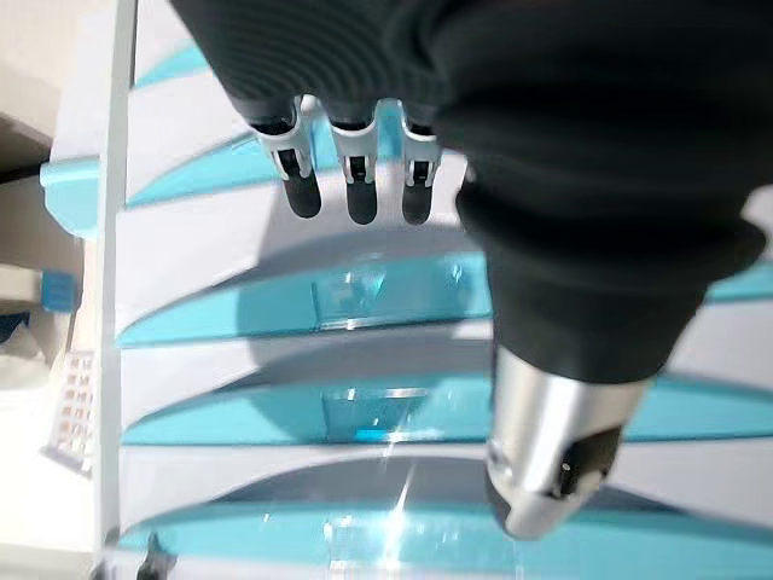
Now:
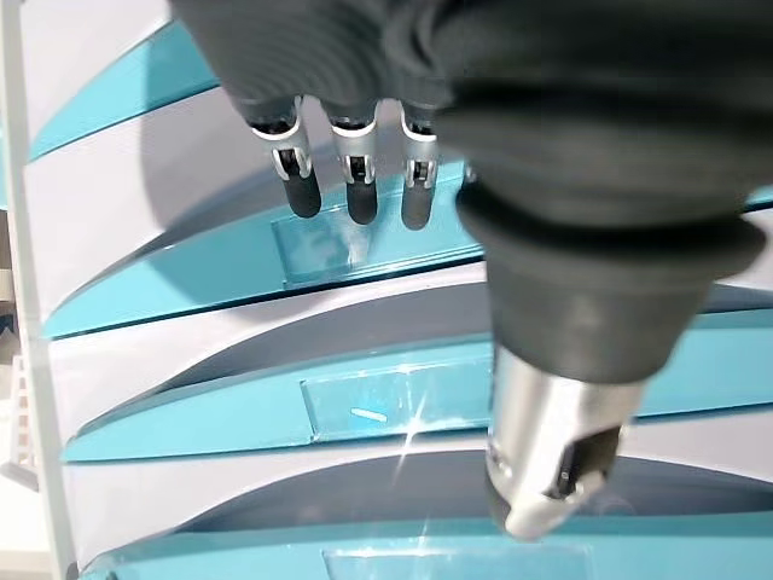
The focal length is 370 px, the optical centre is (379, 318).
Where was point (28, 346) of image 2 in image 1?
[100, 352]
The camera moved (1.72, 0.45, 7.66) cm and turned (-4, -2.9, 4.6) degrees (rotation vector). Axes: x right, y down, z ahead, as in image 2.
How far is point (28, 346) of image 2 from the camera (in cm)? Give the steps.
Match in image 1: (100, 352)
Lens distortion: too large to triangulate
Depth by eye ~ 25.8 cm
